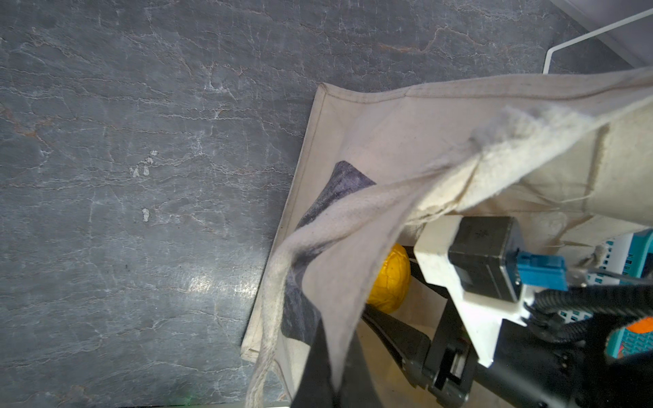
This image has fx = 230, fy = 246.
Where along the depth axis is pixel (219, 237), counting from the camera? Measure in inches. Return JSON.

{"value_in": 11.6}

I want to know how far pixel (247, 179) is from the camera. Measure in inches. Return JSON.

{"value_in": 11.6}

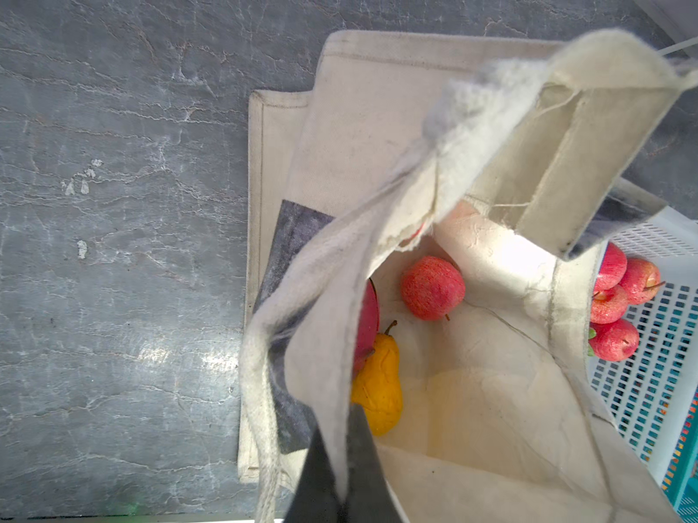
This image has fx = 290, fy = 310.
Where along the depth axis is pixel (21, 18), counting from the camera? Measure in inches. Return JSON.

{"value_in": 8.0}

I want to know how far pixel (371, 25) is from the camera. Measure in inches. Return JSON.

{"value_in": 11.6}

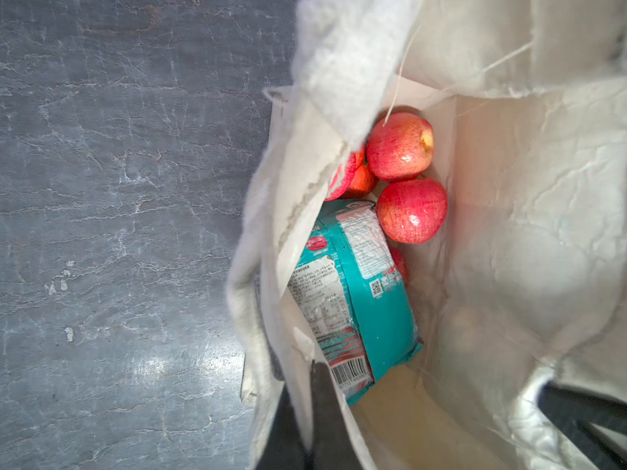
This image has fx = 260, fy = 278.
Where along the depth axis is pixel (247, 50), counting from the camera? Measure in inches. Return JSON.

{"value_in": 11.9}

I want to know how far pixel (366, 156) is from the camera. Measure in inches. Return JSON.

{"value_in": 10.0}

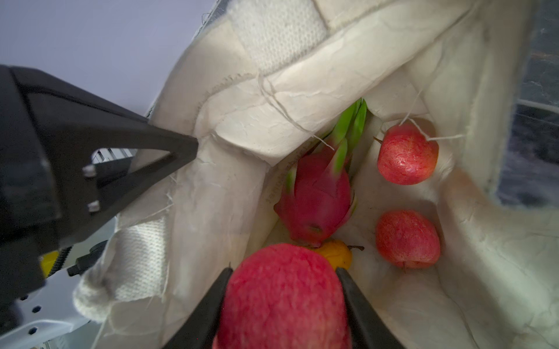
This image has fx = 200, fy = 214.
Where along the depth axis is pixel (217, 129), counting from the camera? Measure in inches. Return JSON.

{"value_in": 5.5}

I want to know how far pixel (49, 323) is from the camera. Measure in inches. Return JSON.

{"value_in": 8.6}

